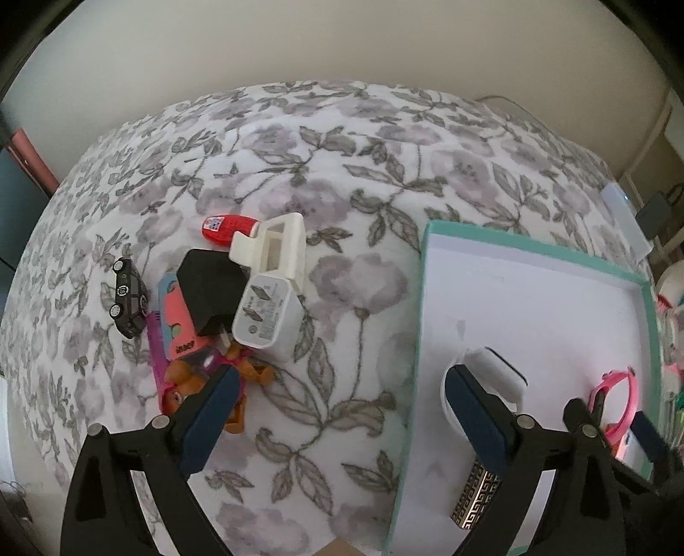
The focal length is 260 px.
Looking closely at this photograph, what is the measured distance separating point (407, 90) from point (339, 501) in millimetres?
476

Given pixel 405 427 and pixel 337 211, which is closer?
pixel 405 427

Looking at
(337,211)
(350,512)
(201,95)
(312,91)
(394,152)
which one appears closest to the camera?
(350,512)

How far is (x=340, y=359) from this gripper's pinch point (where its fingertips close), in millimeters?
35

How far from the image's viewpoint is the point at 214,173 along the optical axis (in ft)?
0.77

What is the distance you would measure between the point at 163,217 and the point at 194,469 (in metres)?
0.26

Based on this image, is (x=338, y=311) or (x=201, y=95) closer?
(x=338, y=311)

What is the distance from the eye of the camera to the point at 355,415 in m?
0.15

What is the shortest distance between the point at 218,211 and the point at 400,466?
0.838 feet

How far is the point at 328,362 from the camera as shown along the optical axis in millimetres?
165

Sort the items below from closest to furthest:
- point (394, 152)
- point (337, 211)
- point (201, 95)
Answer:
point (337, 211) < point (394, 152) < point (201, 95)

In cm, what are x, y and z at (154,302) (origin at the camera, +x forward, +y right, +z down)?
(18.8, -16.3, 0.7)

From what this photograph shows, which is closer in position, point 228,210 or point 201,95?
point 228,210

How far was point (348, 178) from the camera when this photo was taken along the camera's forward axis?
0.21 meters

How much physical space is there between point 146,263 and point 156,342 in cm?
9.3

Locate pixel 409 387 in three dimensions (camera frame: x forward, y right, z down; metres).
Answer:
(0.155, 0.044, 0.059)

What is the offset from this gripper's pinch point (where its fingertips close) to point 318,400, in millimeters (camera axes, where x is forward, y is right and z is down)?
(25, -14, 32)

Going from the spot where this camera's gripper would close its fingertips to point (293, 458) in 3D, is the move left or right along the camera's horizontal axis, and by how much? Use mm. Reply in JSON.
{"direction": "left", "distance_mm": 30}

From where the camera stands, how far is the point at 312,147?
0.800 feet

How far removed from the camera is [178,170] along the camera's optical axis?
9.36 inches

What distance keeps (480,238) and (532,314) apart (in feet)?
0.24

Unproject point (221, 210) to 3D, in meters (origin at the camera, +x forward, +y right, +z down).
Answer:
(0.221, -0.113, -0.079)

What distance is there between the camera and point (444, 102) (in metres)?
0.28

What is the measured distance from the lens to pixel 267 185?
220 millimetres

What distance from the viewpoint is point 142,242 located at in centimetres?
21.6

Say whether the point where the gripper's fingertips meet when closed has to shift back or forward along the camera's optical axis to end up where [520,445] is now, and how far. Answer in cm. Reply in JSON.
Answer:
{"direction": "back", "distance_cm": 7.6}

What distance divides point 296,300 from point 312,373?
4.8 cm
